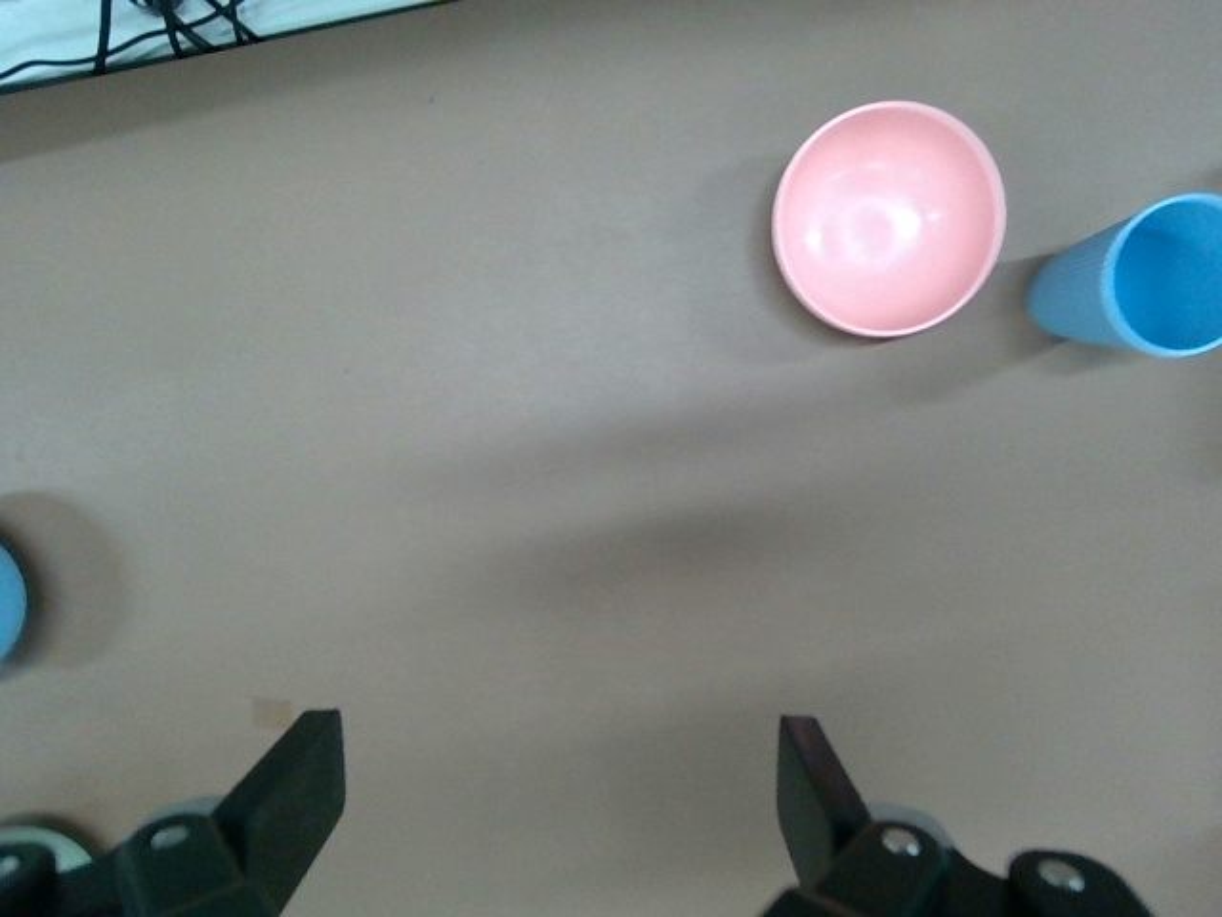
Q1. Tell me the width of the pink bowl near <888, 211> in the real world. Answer in centimetres. Answer in a sentence.
A1. The pink bowl near <888, 211> has a width of 13.5 centimeters.

Q2. The pink bowl near <888, 211> to the blue cup near <1138, 287>, how far in centimetres? Answer in a sentence.
A2. As the crow flies, the pink bowl near <888, 211> to the blue cup near <1138, 287> is 16.4 centimeters.

